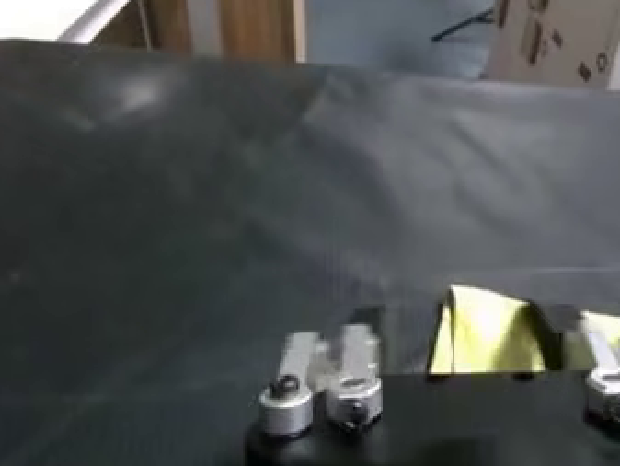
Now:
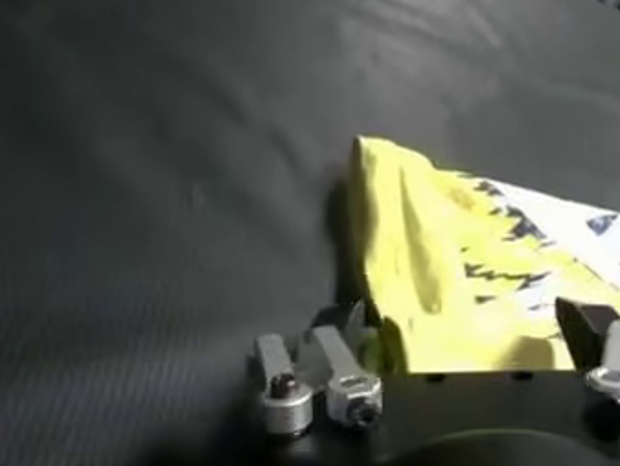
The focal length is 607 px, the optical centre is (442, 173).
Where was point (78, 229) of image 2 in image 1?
out of view
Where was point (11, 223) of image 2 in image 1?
out of view
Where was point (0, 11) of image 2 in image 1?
out of view
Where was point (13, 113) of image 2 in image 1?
out of view
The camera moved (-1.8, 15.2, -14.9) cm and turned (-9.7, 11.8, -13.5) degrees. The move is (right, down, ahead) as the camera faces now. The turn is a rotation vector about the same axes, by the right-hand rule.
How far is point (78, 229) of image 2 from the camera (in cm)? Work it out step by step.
Match in image 1: out of view, so can't triangulate
Estimated depth ≈ 18.7 cm
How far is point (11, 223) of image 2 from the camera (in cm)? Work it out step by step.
Match in image 1: out of view, so can't triangulate
Estimated depth ≈ 17.9 cm
